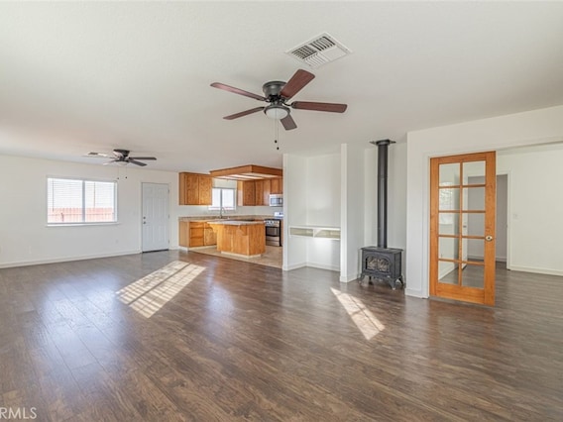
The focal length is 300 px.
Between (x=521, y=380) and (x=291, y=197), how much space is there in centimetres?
467

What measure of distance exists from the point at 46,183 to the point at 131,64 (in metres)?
6.40

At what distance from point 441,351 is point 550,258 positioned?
4809 mm

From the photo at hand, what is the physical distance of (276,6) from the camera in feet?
5.48

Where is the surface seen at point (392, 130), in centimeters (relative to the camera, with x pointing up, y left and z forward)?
(119, -163, 439)

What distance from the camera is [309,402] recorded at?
205 centimetres

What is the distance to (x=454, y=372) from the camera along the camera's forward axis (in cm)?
241

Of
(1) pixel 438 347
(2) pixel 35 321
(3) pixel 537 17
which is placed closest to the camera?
(3) pixel 537 17

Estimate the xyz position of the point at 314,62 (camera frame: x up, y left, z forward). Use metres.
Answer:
(1.15, -0.26, 2.29)

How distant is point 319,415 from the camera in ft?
6.29

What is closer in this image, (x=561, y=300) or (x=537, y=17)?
(x=537, y=17)

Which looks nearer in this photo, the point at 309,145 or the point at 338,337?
the point at 338,337

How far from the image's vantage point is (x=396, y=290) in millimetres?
4807

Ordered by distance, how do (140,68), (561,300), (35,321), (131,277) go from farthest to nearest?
(131,277) > (561,300) > (35,321) > (140,68)

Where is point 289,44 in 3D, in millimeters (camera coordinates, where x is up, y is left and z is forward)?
(1149, -58, 2036)

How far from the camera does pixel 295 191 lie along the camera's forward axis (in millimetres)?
6485

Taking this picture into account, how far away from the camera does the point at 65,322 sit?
11.2ft

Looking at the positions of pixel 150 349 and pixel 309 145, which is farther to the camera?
pixel 309 145

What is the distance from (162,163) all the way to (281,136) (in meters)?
4.32

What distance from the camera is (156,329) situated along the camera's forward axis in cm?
325

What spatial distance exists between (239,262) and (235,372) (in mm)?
4925

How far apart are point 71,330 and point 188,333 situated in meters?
1.29

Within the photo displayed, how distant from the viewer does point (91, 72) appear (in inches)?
97.6
